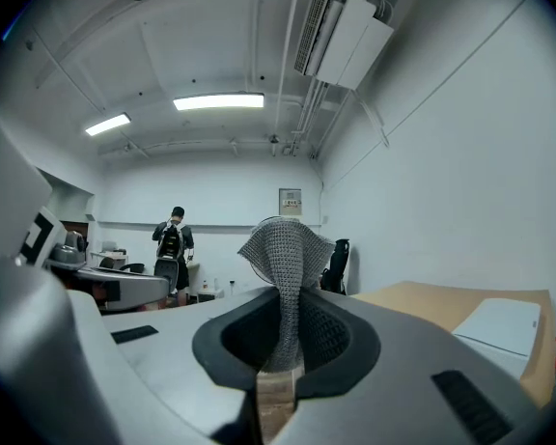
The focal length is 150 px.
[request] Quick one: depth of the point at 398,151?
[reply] approximately 99.7 cm
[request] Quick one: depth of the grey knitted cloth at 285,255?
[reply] approximately 10.0 cm
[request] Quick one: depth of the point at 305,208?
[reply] approximately 278.8 cm
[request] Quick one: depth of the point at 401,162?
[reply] approximately 98.8 cm
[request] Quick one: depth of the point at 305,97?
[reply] approximately 169.5 cm
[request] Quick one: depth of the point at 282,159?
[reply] approximately 291.2 cm
